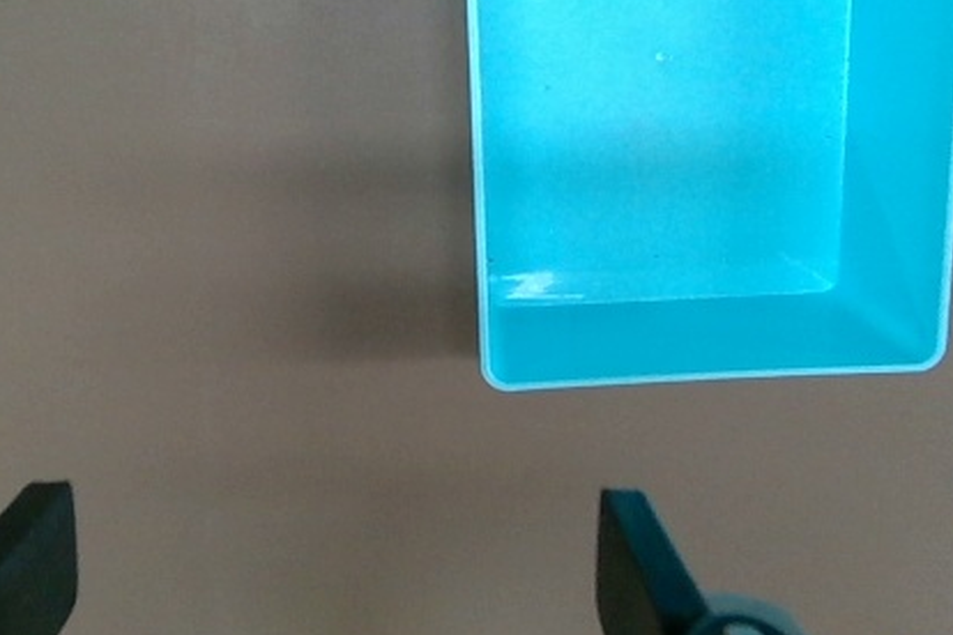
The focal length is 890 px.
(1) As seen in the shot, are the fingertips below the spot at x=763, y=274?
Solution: Yes.
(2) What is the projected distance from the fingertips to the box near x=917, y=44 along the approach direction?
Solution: Around 30.5 centimeters to go.
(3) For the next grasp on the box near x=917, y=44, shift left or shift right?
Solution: Confirmed: right.
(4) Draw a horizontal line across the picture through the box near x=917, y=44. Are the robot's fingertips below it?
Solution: Yes.
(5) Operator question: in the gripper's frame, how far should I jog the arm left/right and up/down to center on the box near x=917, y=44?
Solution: You'd move 28.0 centimeters to the right and 9.9 centimeters up.
